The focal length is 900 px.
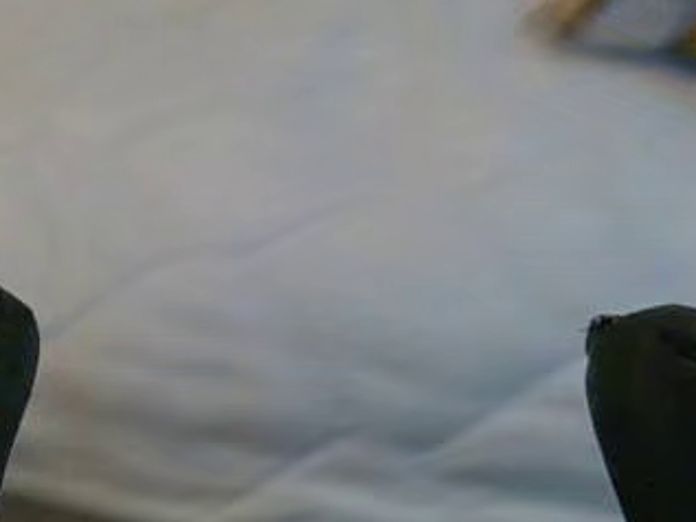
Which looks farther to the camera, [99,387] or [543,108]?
[543,108]

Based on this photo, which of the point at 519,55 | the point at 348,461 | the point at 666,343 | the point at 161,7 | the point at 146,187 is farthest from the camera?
the point at 161,7

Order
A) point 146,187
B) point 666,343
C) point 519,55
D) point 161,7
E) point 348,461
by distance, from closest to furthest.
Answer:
point 666,343
point 348,461
point 146,187
point 519,55
point 161,7

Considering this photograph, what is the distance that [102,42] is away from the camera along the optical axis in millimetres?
555

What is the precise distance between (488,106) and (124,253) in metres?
0.206

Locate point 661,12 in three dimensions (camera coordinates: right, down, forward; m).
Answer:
(0.153, -0.122, 0.460)

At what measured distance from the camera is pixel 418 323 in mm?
391

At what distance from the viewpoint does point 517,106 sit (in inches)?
18.85

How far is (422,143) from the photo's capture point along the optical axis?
461 millimetres

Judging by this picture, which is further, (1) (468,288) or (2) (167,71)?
(2) (167,71)

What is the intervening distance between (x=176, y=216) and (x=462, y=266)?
0.457ft

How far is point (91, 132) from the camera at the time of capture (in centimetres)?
48.3

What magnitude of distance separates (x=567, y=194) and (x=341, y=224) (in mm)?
106

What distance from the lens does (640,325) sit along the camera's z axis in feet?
0.318

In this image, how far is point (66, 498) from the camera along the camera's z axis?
40.3 centimetres

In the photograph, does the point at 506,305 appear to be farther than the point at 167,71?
No

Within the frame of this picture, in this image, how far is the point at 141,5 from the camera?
592 mm

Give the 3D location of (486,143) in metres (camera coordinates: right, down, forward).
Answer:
(0.068, -0.058, 0.458)

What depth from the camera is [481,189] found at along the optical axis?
43.5 cm

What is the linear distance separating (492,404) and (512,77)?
20.1 centimetres

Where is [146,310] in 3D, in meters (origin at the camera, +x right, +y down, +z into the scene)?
(-0.093, 0.023, 0.401)

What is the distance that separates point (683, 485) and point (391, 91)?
1.403 ft

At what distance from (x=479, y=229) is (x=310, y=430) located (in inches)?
4.76
